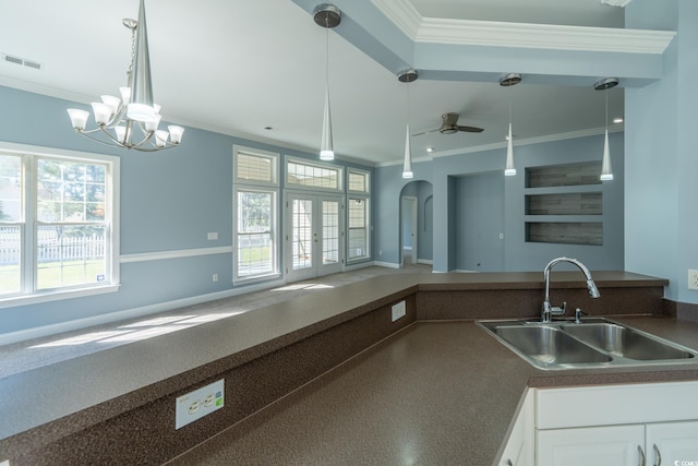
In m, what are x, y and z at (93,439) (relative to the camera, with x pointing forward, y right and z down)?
(0.62, -0.50, 0.40)

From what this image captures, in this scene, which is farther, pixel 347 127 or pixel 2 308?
pixel 347 127

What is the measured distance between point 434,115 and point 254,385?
4.42 m

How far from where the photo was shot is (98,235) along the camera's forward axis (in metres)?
4.04

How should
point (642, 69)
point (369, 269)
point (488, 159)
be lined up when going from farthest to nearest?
point (369, 269) → point (488, 159) → point (642, 69)

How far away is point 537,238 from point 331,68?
16.1ft

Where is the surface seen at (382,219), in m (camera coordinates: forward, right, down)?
(8.58, 0.90, -0.35)

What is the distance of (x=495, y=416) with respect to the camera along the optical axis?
35.7 inches

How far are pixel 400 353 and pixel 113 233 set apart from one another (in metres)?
4.25

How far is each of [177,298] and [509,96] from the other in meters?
5.26

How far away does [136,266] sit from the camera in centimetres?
430

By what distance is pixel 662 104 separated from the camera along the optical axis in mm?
1991

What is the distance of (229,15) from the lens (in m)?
2.33

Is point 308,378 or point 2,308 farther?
point 2,308

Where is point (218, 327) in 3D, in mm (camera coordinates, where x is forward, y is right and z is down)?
(1102, -452, 329)

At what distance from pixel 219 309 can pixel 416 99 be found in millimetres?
3966

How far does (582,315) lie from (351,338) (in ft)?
4.76

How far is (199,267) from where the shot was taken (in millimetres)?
5004

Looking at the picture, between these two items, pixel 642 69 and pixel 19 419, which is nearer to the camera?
pixel 19 419

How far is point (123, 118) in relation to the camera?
8.98ft

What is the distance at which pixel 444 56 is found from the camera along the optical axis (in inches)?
80.6

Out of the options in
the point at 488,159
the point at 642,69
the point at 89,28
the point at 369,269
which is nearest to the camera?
the point at 642,69

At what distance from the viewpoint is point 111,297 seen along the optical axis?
13.4ft
